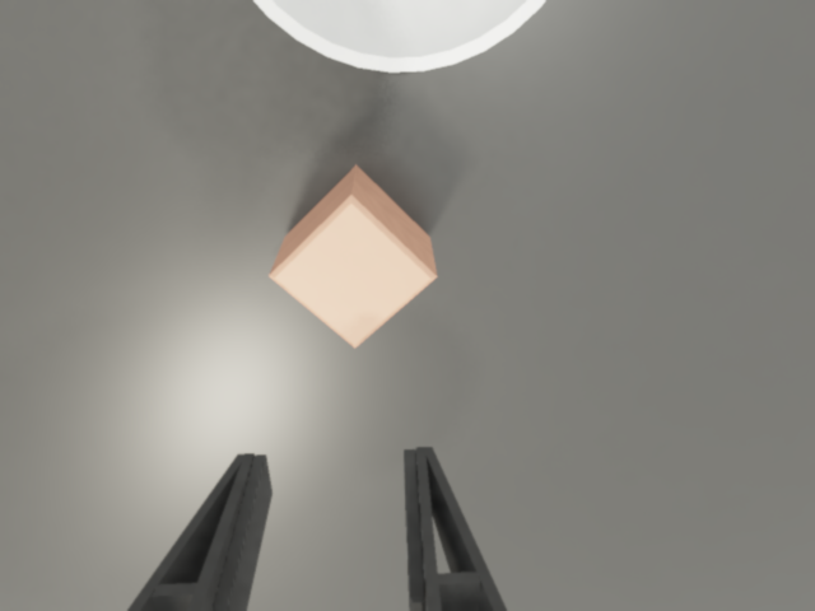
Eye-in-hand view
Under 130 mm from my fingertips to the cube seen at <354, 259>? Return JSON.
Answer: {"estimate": true}
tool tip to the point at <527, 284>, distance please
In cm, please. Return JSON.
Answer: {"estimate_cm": 12.1}
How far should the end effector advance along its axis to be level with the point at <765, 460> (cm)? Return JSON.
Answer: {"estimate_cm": 10.5}
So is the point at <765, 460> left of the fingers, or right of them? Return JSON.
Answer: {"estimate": "right"}
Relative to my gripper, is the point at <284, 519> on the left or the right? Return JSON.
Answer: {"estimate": "left"}
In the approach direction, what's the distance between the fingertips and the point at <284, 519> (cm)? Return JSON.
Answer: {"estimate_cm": 10.5}
